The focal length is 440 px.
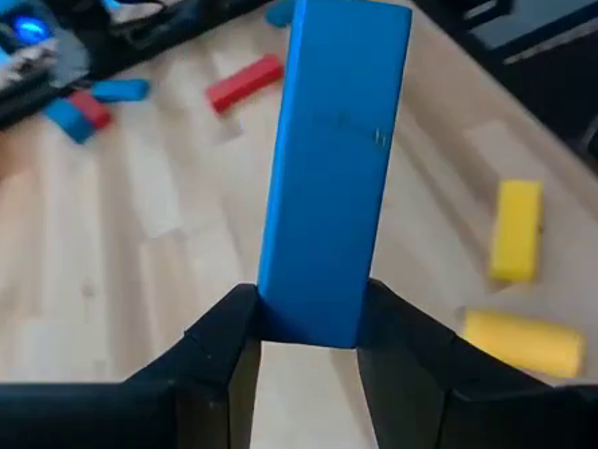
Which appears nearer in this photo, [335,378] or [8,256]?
[335,378]

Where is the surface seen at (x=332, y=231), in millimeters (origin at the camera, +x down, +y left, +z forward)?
(2, -7, 96)

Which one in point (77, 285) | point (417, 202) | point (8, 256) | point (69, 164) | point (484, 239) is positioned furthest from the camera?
point (69, 164)

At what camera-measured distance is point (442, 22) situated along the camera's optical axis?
1.524 feet

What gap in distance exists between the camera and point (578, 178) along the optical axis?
0.335 meters

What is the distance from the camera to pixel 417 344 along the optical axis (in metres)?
0.072

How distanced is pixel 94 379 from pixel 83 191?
0.712 ft

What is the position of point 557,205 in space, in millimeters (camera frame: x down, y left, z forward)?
(-14, -187, 328)

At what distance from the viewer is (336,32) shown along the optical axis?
91 mm

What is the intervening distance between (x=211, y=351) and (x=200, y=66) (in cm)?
52.4

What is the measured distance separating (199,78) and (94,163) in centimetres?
16.0

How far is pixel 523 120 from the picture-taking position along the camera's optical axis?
375mm

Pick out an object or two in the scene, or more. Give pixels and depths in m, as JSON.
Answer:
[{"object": "blue block", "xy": [335, 168], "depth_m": 0.095}]

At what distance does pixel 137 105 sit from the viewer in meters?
0.524

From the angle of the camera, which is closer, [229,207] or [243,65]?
[229,207]

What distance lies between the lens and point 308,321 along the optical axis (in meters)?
0.098

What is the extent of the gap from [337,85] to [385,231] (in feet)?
0.876

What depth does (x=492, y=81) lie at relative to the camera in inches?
15.96
